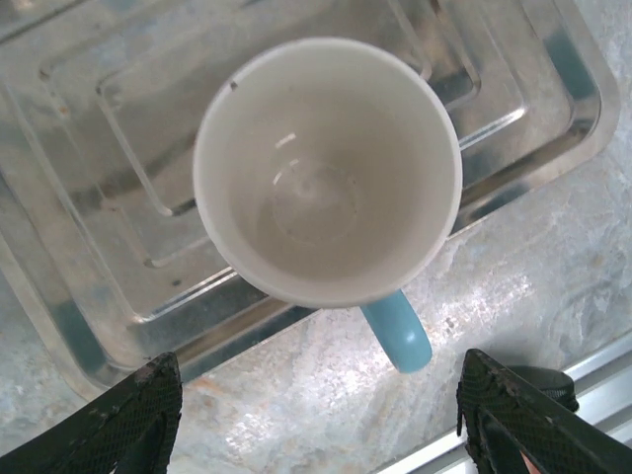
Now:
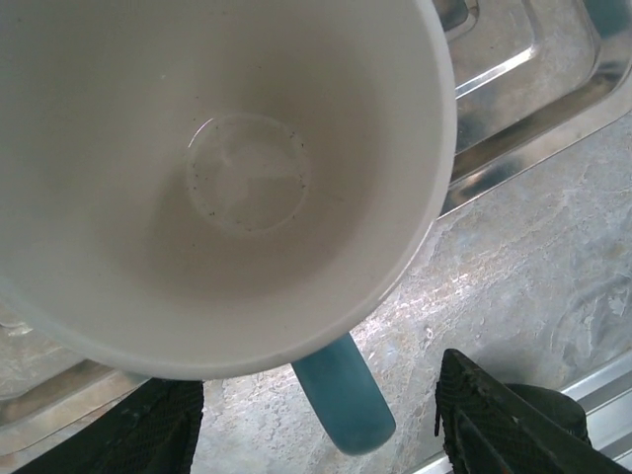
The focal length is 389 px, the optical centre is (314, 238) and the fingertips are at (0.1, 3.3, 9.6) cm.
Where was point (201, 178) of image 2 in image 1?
[281, 206]
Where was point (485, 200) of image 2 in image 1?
[491, 221]
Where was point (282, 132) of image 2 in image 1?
[340, 174]
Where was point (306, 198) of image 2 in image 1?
[356, 220]
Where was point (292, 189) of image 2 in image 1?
[346, 213]
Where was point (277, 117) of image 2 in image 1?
[337, 163]
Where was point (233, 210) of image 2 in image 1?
[303, 229]
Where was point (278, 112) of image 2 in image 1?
[339, 160]
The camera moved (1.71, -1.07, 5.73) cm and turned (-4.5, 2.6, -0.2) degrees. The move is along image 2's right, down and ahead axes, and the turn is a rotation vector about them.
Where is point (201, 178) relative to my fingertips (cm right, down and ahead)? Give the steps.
Match in image 1: (281, 206)
Lens distortion: small
Corrected for the turn = (281, 206) rotated by (4.5, -2.6, 0.2) degrees = (263, 175)
Disparity in x = 263 - 201 = 62 px
Pixels from centre = 263 - 314 = -51 px
Depth = (focal length * move right - pixels from centre * move ahead) / disparity = (389 * 1.71 - (-51) * 5.73) / 62 = (665.19 - (-292.23)) / 62 = 957.42 / 62 = 15.4 cm
Right of the camera = (x - centre x) * depth / focal length = (201 - 314) * 15.4 / 389 = -4.5 cm
Down from the camera = (y - centre y) * depth / focal length = (178 - 238) * 15.4 / 389 = -2.4 cm
Offset = (right, down, depth) - fingertips = (-4.5, -2.4, 15.4) - (0.1, 3.3, 9.6) = (-4.6, -5.7, 5.8) cm
Between the fingers? no
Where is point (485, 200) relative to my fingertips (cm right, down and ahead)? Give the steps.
Match in image 1: (491, 221)
Lens distortion: small
Corrected for the turn = (491, 221) rotated by (4.5, -2.6, 0.2) degrees = (471, 191)
Disparity in x = 471 - 485 = -14 px
Pixels from centre = 471 - 314 = 157 px
Depth = (focal length * move right - pixels from centre * move ahead) / disparity = (389 * 1.71 - 157 * 5.73) / (-14) = (665.19 - 899.61) / (-14) = -234.42 / (-14) = 16.7 cm
Right of the camera = (x - centre x) * depth / focal length = (485 - 314) * 16.7 / 389 = 7.3 cm
Down from the camera = (y - centre y) * depth / focal length = (200 - 238) * 16.7 / 389 = -1.6 cm
Offset = (right, down, depth) - fingertips = (7.3, -1.6, 16.7) - (0.1, 3.3, 9.6) = (7.2, -4.9, 7.1) cm
Between the fingers? no
